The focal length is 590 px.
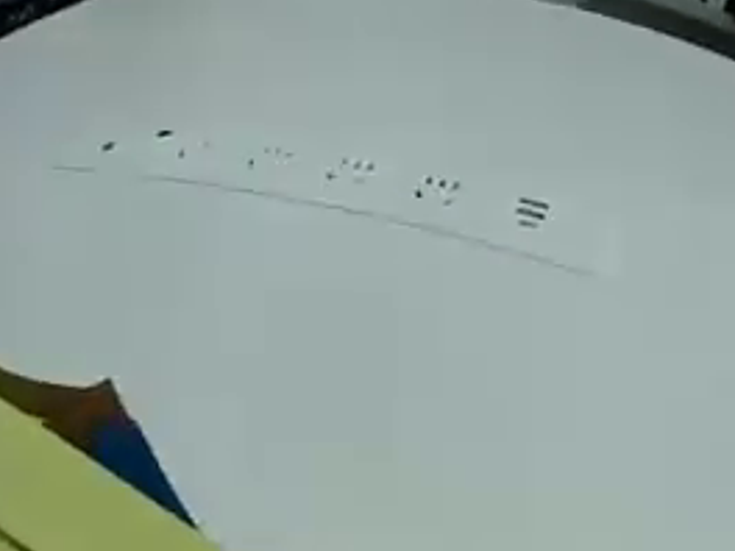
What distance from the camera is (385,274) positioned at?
0.216 m

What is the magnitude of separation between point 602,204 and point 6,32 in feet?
7.070

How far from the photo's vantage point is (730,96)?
483mm

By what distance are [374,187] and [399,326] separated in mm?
92

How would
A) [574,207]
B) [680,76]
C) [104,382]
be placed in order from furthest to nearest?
[680,76] > [574,207] > [104,382]

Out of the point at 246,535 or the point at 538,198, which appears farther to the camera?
the point at 538,198

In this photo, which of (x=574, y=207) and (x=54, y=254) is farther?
(x=574, y=207)

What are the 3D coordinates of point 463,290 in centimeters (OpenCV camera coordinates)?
(3.4, 0.5, 21.0)

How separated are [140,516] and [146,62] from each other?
411 millimetres

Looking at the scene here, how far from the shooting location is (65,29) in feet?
1.984

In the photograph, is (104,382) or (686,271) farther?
(686,271)

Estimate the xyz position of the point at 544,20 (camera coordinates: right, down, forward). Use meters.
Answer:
(0.186, -0.294, 0.592)

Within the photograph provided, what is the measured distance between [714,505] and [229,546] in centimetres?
13.8

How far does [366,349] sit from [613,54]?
474 mm

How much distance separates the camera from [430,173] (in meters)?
0.279

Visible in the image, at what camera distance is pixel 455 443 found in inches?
6.19

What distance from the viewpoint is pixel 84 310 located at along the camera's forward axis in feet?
0.657

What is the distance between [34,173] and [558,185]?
278mm

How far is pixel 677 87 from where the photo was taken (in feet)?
1.512

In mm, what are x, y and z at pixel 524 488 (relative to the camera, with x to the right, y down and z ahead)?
(43, 56, 146)

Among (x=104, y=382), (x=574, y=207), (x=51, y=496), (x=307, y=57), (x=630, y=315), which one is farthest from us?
(x=307, y=57)

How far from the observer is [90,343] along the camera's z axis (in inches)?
7.33

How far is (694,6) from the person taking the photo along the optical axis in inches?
55.40
